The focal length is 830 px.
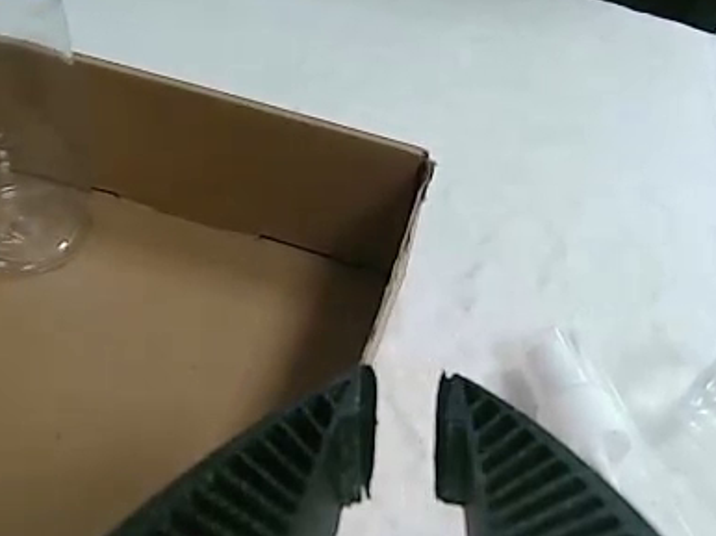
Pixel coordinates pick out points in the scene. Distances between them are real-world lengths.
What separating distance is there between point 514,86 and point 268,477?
0.304 m

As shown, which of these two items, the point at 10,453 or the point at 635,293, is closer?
the point at 10,453

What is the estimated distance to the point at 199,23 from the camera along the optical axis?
1.260 ft

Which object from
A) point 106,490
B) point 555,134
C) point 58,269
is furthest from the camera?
point 555,134

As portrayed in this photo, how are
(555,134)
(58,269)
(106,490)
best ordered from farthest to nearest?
(555,134)
(58,269)
(106,490)

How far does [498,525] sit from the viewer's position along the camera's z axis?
9.8cm

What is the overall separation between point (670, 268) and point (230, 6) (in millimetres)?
232

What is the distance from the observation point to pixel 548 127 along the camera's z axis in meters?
0.358

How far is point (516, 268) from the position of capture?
29.6 centimetres

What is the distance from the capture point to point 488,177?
1.084 ft

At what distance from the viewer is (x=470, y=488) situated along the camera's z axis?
4.37 inches

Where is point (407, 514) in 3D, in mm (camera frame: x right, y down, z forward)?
(13, 67, 226)

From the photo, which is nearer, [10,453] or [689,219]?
[10,453]

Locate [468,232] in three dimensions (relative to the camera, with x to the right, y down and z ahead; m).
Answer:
(0.041, -0.013, 0.306)

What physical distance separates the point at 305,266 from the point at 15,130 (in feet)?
0.308

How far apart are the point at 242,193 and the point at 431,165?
0.067m

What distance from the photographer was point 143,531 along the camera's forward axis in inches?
3.72

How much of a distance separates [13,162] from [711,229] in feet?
0.817

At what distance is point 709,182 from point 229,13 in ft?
0.745

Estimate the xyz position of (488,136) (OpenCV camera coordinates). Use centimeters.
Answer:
(5.5, -5.6, 34.9)

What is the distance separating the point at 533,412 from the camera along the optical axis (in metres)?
0.251

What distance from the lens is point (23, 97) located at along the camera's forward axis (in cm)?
24.4

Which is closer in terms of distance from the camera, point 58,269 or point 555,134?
point 58,269
